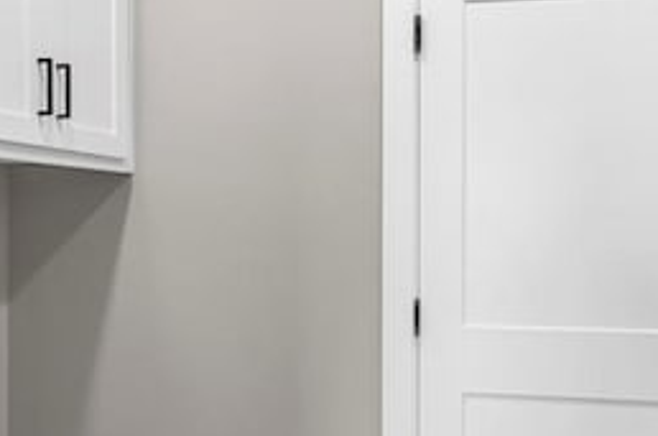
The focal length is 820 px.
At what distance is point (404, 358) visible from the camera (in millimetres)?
2220

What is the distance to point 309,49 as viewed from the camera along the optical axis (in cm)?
235

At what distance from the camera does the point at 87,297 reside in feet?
8.36

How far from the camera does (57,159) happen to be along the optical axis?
7.29 ft

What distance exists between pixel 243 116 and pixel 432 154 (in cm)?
57

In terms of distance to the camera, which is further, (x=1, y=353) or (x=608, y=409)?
(x=1, y=353)

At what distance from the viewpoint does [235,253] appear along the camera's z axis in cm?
241

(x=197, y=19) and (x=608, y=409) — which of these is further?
(x=197, y=19)

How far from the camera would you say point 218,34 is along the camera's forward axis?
2.44 m

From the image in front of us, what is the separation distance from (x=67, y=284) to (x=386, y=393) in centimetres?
104

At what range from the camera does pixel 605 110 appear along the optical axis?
2070 millimetres

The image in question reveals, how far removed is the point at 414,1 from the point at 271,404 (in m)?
1.20

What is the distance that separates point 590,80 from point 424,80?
0.45 meters

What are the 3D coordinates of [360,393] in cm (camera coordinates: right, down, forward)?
(10, 49, 228)

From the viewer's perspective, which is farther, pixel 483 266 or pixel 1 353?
pixel 1 353

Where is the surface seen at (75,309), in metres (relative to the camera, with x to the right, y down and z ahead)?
(-0.75, 0.28, 2.56)

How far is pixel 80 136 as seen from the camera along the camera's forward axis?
226cm

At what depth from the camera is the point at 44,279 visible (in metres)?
2.59

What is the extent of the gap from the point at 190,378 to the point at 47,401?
0.47 m

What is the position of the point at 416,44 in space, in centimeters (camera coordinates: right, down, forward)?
(25, -48, 224)

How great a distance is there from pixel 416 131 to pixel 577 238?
523mm
